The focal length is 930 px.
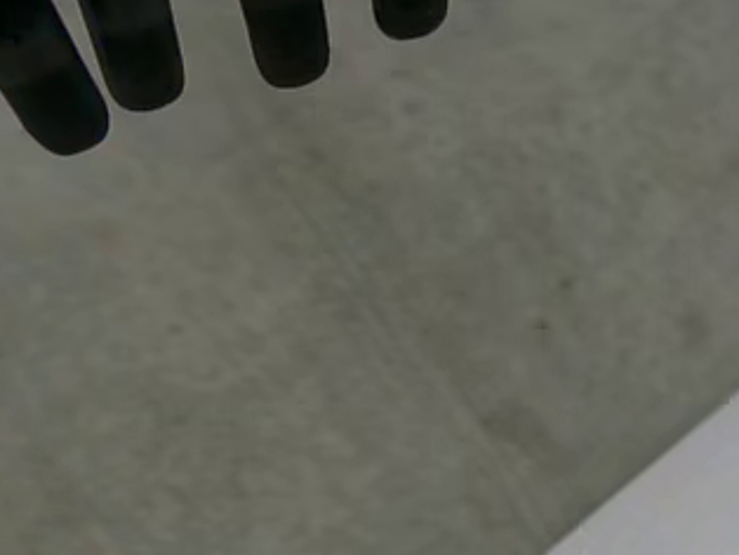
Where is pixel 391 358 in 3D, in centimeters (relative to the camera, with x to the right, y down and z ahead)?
(1.8, 6.3, 71.4)

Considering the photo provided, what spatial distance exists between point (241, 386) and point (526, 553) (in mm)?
265

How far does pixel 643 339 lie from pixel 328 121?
1.023 ft

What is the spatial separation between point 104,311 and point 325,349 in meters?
0.161

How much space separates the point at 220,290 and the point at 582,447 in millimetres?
316

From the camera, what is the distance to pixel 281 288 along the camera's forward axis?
70.1 centimetres

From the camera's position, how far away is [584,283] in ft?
2.465

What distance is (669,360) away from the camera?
761 millimetres

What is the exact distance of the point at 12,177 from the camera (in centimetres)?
66.8

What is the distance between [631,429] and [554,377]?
0.270 feet

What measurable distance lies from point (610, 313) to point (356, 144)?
0.248 m

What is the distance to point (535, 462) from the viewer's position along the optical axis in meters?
0.731

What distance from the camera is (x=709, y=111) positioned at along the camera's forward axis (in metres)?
0.785

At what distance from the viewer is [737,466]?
2.124 ft

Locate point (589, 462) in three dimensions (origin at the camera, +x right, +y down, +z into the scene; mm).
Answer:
(181, 152, 740)

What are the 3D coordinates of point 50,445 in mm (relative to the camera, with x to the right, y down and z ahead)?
(-225, 120, 658)

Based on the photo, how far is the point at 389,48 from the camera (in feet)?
2.400

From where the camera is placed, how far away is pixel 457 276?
2.394ft
